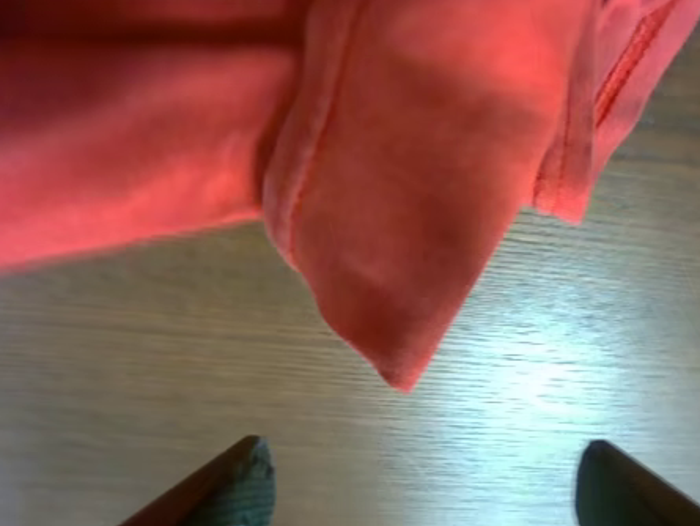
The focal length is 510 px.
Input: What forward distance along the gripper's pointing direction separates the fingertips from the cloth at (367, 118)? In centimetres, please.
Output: 5.9 centimetres
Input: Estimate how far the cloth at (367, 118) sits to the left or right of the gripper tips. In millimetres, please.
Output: Left 14 millimetres
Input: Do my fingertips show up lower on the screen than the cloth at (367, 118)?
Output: Yes
